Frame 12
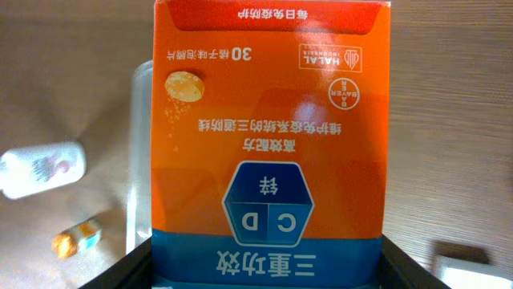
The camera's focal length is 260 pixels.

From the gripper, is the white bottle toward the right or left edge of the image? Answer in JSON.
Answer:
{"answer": "left"}
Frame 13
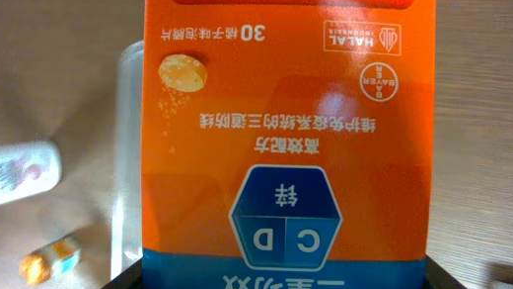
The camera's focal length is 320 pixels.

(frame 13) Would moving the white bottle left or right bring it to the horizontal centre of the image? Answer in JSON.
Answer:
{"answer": "right"}
